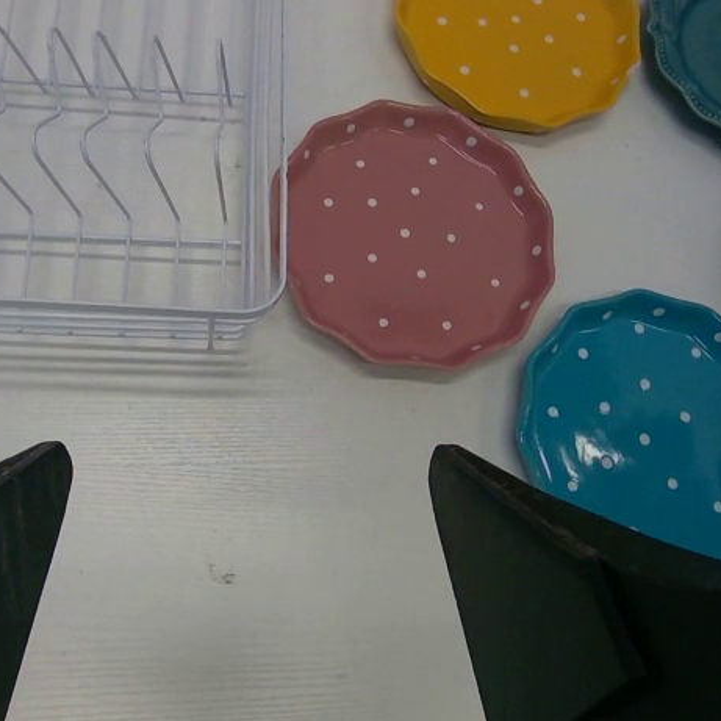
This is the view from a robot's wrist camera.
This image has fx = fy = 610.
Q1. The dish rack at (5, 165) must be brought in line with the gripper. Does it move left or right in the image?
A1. right

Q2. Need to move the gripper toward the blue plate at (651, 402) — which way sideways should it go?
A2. right

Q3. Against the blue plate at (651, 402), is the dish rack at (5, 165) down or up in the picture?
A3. up

